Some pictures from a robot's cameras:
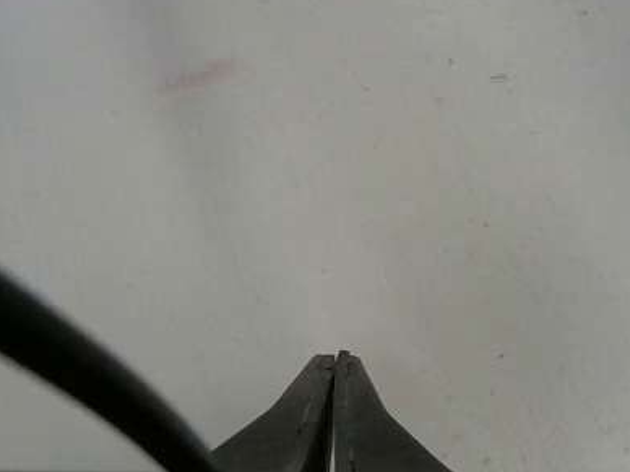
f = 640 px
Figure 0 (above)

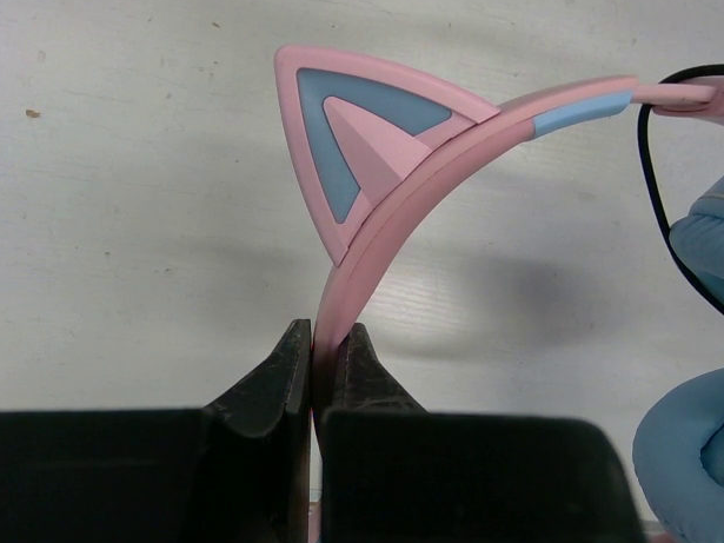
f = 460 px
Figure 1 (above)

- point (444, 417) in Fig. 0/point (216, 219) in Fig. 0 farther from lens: Point (216, 219) in Fig. 0
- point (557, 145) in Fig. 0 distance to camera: 0.22 meters
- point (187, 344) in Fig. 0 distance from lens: 0.20 meters
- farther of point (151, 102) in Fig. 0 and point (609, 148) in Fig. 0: Point (151, 102) in Fig. 0
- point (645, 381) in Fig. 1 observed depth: 0.30 meters
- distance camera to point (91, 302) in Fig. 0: 0.21 meters
